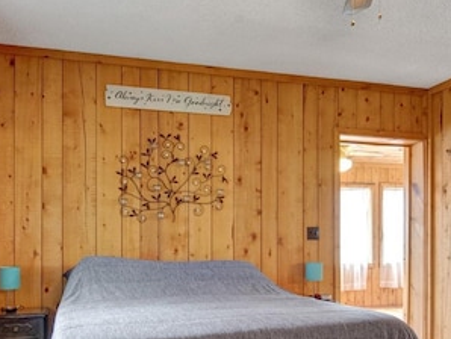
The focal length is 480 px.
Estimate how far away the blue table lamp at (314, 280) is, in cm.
398.0
